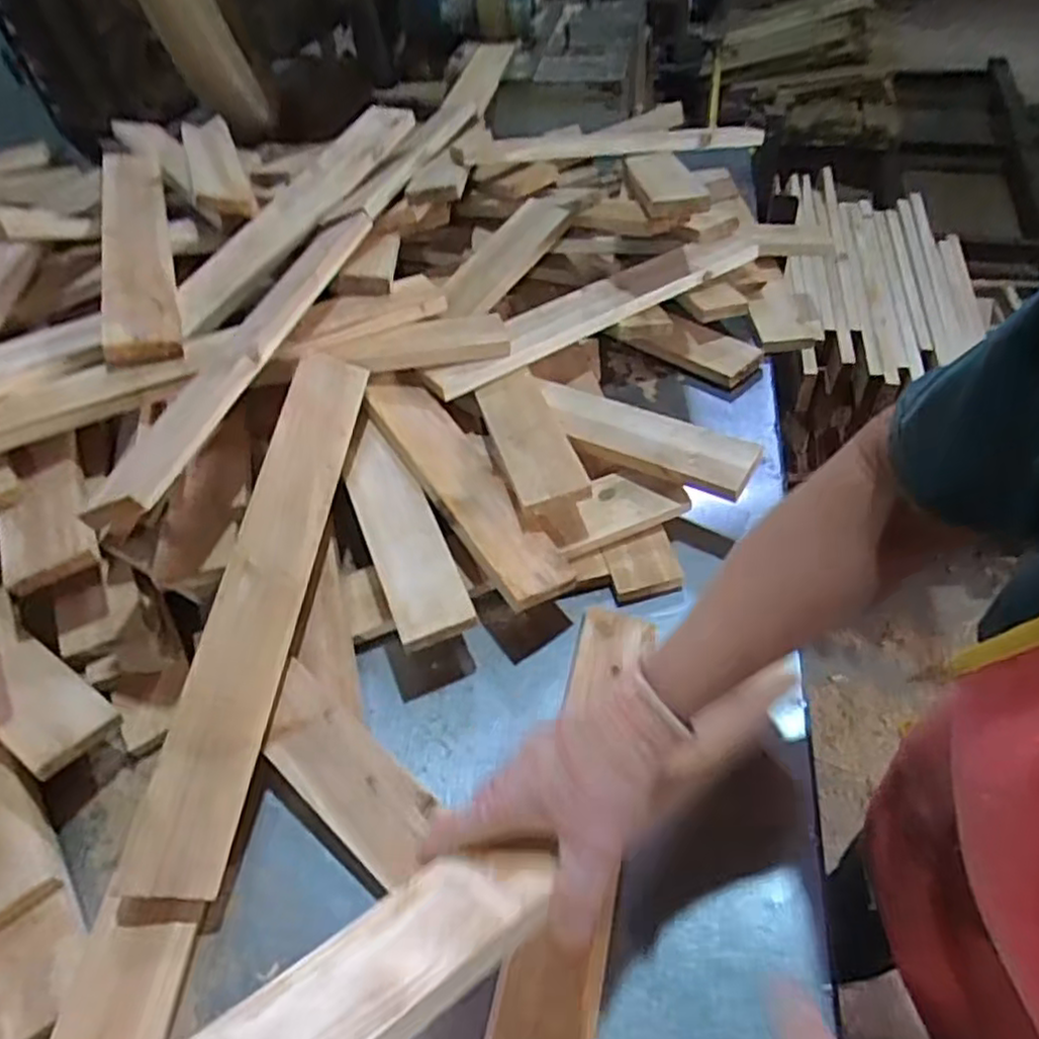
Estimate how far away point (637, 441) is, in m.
0.773
